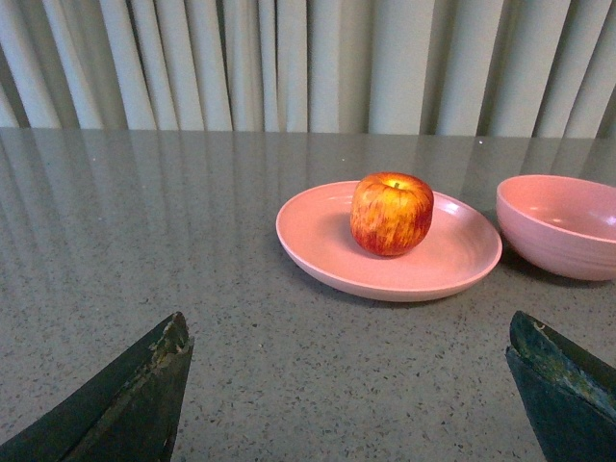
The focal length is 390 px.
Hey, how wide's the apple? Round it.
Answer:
0.06 m
